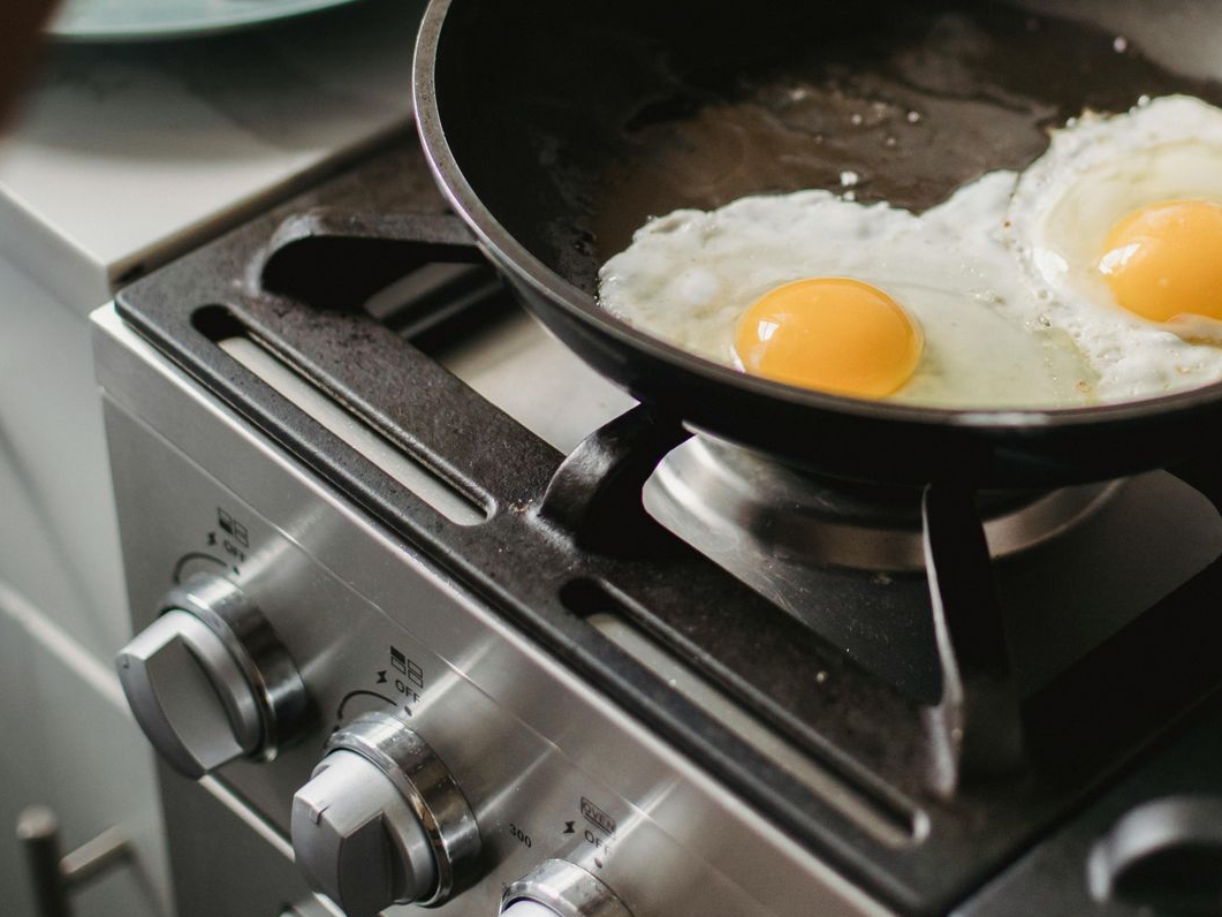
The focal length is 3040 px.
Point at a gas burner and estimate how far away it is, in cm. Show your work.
Position in the image: (835, 513)
Endpoints: (645, 500), (1092, 513)
Apparent size = √((1092 − 645)² + (513 − 500)²) = 447 px
Physical size ≈ 9.2 cm
Depth = focal length × physical size / apparent size = 3040 × 9.2 / 447 = 62.6 cm
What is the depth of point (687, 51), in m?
0.70
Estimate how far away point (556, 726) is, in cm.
58.8
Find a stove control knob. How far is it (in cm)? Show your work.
Position in the image: (382, 823)
Endpoints: (354, 722), (407, 902)
Apparent size = √((407 − 354)² + (902 − 722)²) = 188 px
Physical size ≈ 3.8 cm
Depth = focal length × physical size / apparent size = 3040 × 3.8 / 188 = 61.4 cm
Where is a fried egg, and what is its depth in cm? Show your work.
Position in the image: (854, 296)
Endpoints: (611, 260), (1075, 345)
Apparent size = √((1075 − 611)² + (345 − 260)²) = 472 px
Physical size ≈ 10.0 cm
Depth = focal length × physical size / apparent size = 3040 × 10.0 / 472 = 64.4 cm
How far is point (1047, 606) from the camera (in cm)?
61.9
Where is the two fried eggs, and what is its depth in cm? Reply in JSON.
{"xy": [1019, 270], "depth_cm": 65.7}
